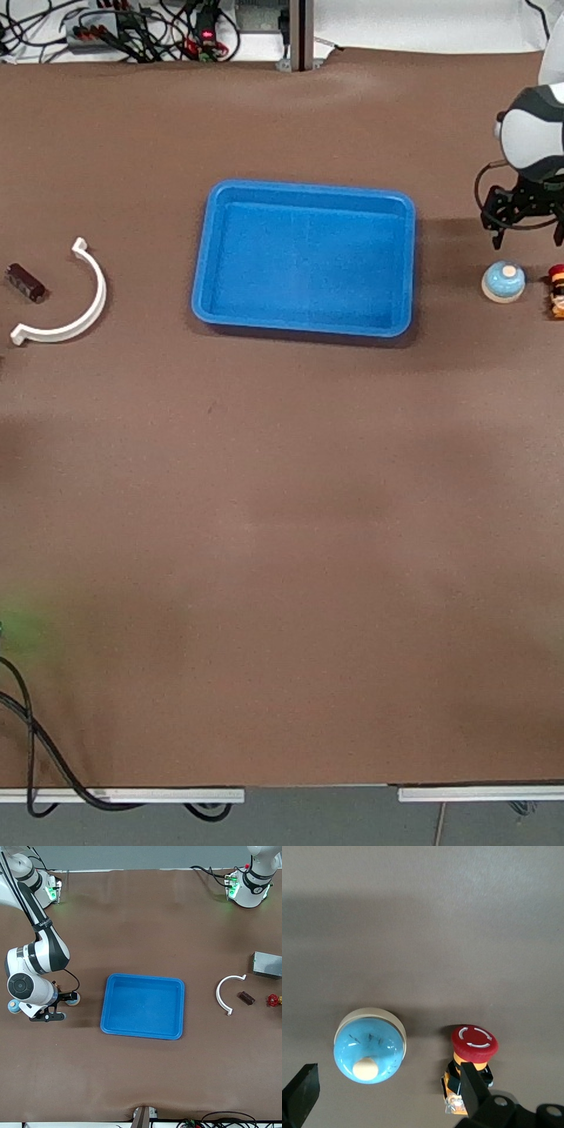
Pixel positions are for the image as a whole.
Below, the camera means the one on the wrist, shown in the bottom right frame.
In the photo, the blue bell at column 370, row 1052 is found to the left of the gripper.
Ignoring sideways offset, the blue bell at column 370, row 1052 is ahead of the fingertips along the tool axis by 2.3 cm.
